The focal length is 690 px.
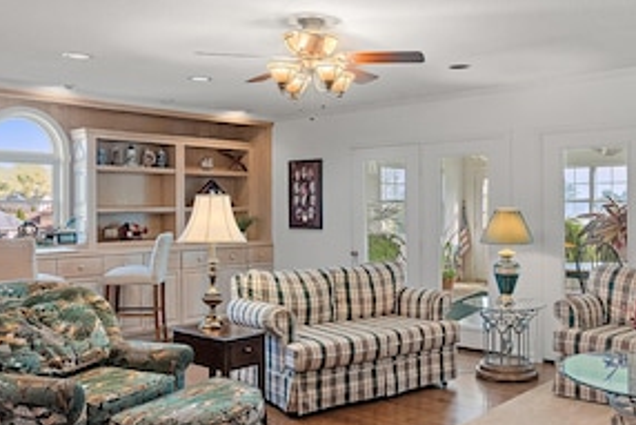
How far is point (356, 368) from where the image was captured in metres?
4.65

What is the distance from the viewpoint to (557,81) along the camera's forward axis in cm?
573

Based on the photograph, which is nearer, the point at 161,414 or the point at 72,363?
the point at 161,414

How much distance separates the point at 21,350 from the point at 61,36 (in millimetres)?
2085

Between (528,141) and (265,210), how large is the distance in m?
3.56

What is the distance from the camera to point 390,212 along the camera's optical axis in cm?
703

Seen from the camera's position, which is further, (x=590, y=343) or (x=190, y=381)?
(x=190, y=381)

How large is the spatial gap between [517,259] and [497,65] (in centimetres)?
183

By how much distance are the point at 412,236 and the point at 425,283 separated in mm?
478

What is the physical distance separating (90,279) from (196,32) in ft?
10.7

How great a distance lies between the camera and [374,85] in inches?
241

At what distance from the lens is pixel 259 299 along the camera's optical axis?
4.97 metres

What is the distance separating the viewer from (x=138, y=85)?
637 centimetres

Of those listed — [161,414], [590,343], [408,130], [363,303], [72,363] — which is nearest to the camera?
[161,414]

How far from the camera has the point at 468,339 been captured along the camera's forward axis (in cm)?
644

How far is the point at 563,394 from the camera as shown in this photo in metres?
4.64

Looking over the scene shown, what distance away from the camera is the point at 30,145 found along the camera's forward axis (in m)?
6.92

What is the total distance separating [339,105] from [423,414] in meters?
3.81

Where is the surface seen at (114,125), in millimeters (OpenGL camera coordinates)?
(-2060, 892, -7452)

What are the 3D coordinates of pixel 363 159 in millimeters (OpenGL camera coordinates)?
(507, 561, -7315)

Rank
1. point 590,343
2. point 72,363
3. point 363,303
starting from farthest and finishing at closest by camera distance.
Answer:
point 363,303 → point 590,343 → point 72,363

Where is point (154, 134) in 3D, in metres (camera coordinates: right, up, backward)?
(-1.70, 0.82, -7.62)
